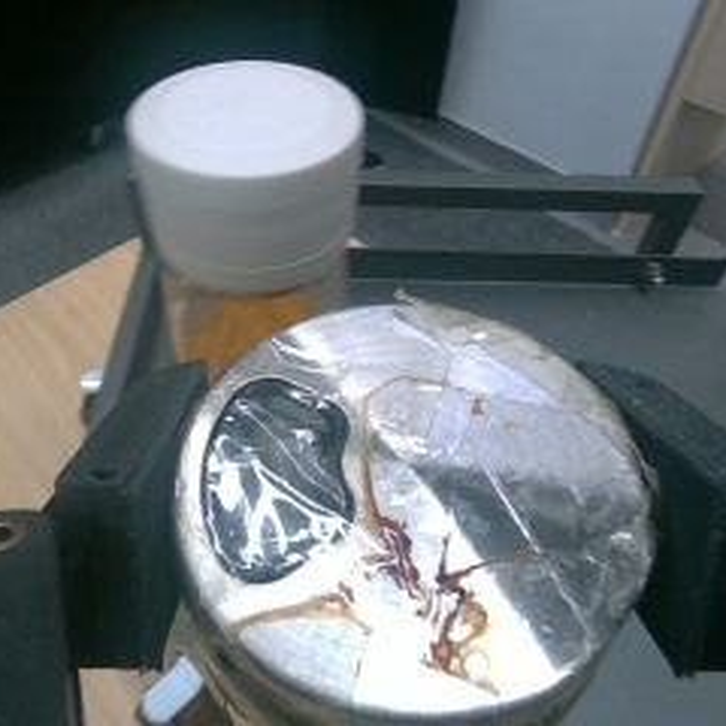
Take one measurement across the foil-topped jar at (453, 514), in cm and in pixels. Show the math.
True size ~ 5.4 cm
Edge pixels: (176, 514), (651, 514)
Size in pixels = 651 - 176 = 475 px
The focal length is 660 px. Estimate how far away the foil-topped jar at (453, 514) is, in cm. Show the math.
Depth = focal length * true size / size in pixels = 660 * 5.4 / 475 = 7.5 cm
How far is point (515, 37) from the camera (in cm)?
156.4
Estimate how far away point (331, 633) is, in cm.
6.5
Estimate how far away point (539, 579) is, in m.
0.067
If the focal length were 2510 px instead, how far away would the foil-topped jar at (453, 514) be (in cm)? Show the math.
Depth = focal length * true size / size in pixels = 2510 * 5.4 / 475 = 28.5 cm
